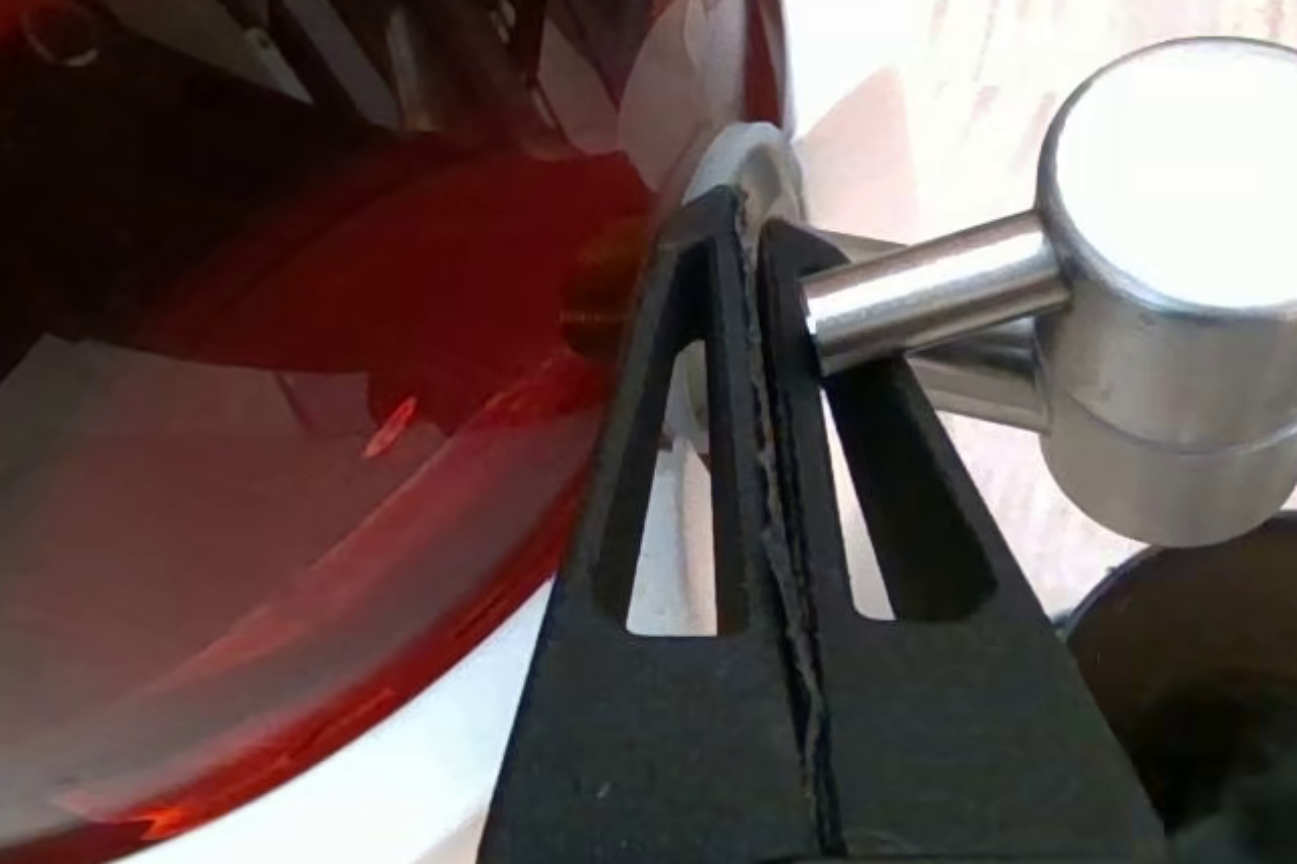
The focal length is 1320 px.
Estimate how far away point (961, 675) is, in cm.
7.6
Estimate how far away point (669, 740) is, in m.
0.073
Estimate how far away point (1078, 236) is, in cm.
9.3
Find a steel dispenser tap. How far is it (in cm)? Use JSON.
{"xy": [1213, 258], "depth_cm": 9.0}
